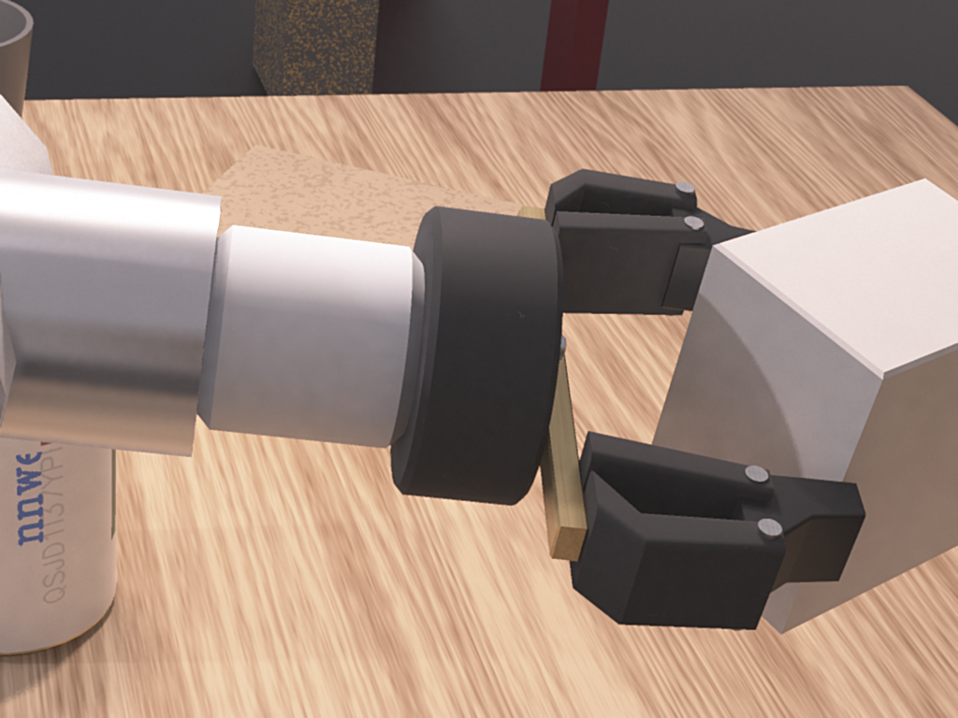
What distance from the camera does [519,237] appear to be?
36.8cm

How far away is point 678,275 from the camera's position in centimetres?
42.2

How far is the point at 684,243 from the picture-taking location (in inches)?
16.44

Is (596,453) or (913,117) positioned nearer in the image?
(596,453)

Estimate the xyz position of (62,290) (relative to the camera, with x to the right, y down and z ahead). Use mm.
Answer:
(-79, -13, 346)

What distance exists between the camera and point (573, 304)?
42.2 centimetres

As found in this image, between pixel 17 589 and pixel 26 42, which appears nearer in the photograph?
pixel 17 589

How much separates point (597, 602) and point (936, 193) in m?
0.127

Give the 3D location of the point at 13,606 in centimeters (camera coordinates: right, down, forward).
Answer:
(-15.6, 8.3, 60.9)

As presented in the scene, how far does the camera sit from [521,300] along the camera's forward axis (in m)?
0.358

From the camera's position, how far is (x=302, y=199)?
0.864m

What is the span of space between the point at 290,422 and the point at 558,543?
62mm

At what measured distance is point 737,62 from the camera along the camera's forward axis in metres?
3.090

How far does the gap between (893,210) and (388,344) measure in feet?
0.380

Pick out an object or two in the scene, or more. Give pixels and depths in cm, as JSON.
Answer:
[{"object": "block", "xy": [835, 375], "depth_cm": 35.3}]

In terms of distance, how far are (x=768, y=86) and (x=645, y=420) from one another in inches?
90.27

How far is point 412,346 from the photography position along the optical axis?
1.190 ft

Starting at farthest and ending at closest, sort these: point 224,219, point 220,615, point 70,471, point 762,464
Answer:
point 224,219
point 220,615
point 70,471
point 762,464
